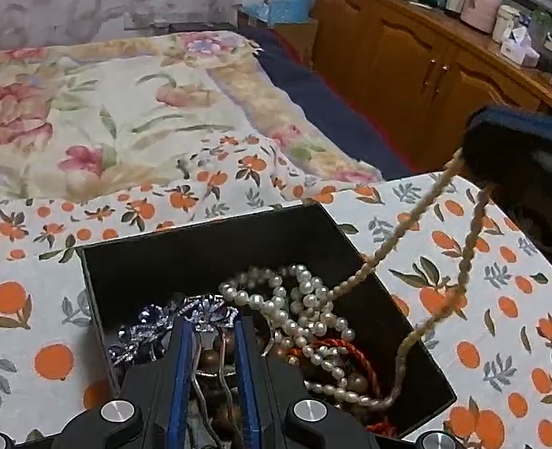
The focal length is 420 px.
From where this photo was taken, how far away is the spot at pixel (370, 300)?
20.3 cm.
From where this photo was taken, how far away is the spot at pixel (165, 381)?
8.9 cm.
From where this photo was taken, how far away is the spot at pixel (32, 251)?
51.7 cm.
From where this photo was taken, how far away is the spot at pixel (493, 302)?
29.3 cm.
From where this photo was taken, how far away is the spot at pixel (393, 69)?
150.3 cm.
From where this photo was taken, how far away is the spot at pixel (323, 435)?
7.3 cm.
